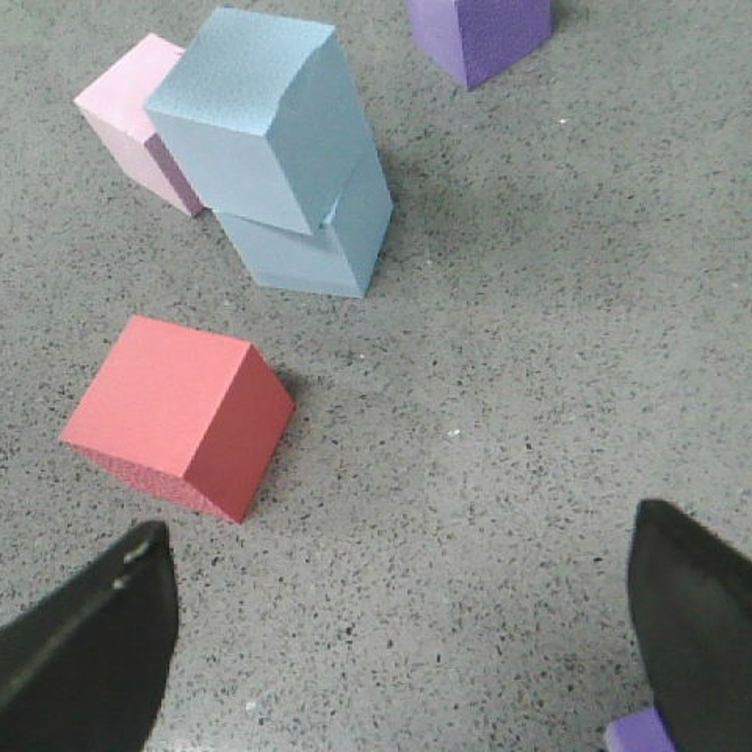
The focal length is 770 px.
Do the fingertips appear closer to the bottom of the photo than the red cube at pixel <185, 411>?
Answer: Yep.
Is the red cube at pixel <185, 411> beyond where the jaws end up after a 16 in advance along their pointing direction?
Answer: nope
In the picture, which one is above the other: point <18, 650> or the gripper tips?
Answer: In the picture, the gripper tips are above point <18, 650>.
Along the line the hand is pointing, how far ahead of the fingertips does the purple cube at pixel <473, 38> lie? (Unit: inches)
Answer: To be level with the purple cube at pixel <473, 38>, the gripper must still advance 14.1 in.
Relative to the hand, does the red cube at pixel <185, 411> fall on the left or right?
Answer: With the gripper as reference, the red cube at pixel <185, 411> sits to the left.
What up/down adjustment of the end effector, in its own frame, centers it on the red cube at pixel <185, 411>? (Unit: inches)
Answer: The gripper's vertical error to the red cube at pixel <185, 411>, expressed in its own frame, is 2.2 in down.
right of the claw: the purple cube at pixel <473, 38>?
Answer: yep
